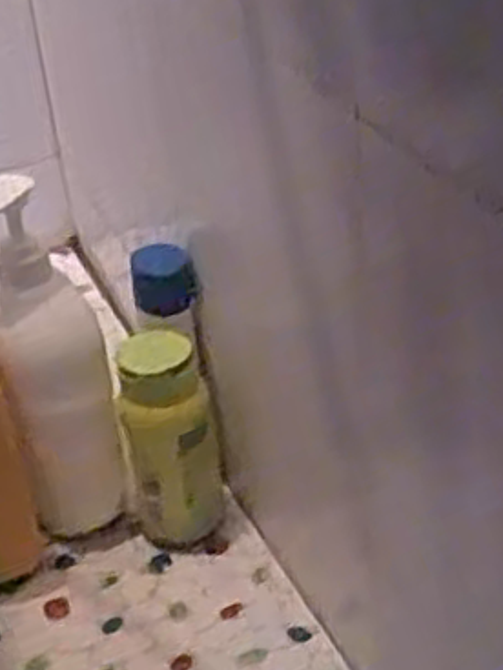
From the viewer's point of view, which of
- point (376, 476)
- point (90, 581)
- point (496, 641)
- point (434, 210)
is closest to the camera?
point (434, 210)

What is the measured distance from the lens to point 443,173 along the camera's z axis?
0.429 m

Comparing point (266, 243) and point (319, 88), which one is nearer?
point (319, 88)

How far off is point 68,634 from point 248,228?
29.9cm

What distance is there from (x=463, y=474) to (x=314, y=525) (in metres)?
0.228

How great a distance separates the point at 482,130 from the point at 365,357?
16.8 cm

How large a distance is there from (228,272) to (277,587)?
225 millimetres

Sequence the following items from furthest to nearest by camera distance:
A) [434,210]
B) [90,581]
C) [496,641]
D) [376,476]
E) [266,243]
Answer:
[90,581] → [266,243] → [376,476] → [496,641] → [434,210]

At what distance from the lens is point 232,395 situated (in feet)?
2.547

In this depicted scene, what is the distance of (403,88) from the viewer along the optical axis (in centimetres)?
44.1

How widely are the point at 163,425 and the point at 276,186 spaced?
0.724 ft

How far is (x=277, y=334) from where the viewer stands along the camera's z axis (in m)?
0.648

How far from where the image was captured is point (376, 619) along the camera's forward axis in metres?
0.639

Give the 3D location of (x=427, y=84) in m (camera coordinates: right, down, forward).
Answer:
(0.065, -0.092, 0.422)

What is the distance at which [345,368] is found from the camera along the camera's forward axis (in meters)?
0.564

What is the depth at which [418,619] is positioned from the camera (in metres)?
0.565

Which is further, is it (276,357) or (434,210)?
(276,357)

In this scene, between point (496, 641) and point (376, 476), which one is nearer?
point (496, 641)

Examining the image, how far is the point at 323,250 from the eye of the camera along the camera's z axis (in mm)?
559

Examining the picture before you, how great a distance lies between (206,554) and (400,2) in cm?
47.3

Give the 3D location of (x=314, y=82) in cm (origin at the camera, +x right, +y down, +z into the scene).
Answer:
(2.8, -11.2, 51.4)

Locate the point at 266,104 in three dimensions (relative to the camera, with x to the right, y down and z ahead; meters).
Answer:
(0.008, -0.114, 0.577)

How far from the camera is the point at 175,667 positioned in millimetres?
719
